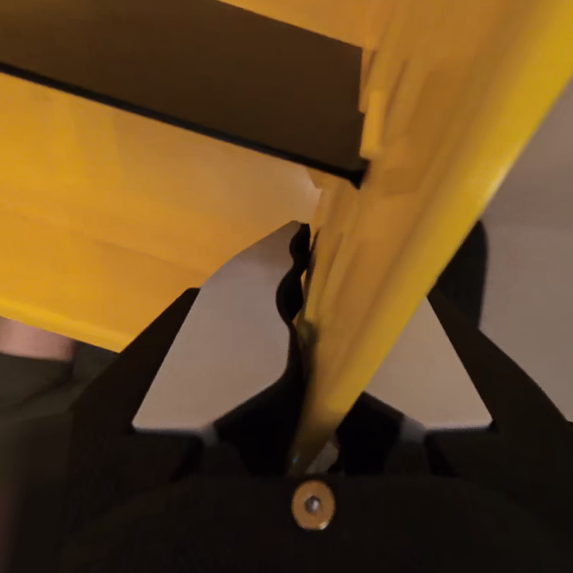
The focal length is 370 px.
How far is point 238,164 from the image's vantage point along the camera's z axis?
15.3cm

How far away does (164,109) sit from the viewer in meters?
0.06

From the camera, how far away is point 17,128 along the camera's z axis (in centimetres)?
16.7

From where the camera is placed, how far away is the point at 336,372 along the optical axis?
0.06m

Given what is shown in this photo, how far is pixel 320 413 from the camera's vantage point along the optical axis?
72 millimetres

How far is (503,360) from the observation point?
0.243ft

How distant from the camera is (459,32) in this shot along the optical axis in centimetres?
3.9

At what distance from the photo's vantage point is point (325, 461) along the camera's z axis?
8.3 centimetres

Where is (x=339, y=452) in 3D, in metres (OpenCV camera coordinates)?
(0.012, 0.035, 0.083)

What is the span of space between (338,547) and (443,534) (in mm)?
14

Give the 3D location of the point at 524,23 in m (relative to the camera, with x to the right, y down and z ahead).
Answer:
(0.021, -0.023, 0.028)

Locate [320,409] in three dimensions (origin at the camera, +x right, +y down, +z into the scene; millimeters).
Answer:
(7, 23, 71)

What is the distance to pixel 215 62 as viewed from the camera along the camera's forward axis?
0.07m
